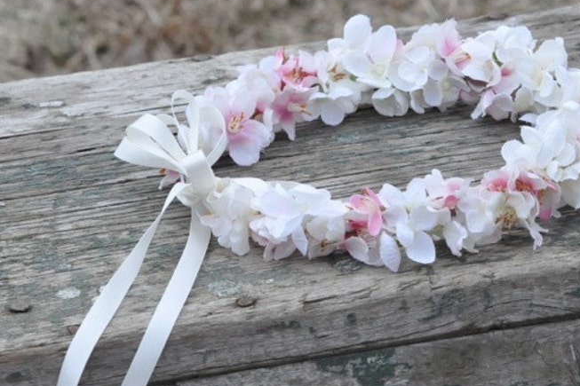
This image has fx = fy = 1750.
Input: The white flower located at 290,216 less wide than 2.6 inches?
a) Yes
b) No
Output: a)
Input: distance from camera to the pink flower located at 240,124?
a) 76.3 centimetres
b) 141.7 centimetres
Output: a)
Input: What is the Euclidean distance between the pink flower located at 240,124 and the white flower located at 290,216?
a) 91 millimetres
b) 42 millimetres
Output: a)
